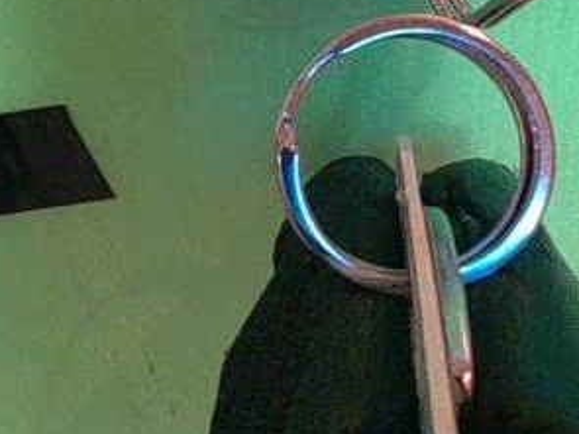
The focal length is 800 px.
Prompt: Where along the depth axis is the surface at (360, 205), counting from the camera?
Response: About 8.5 cm from the camera.

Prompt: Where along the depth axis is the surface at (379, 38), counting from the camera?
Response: About 7.8 cm from the camera.

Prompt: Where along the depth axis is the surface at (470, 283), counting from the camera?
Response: About 7.1 cm from the camera.

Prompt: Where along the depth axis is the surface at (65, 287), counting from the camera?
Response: About 12.1 cm from the camera.

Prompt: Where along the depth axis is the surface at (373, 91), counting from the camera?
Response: About 9.7 cm from the camera.

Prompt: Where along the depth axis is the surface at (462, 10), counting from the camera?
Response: About 8.3 cm from the camera.

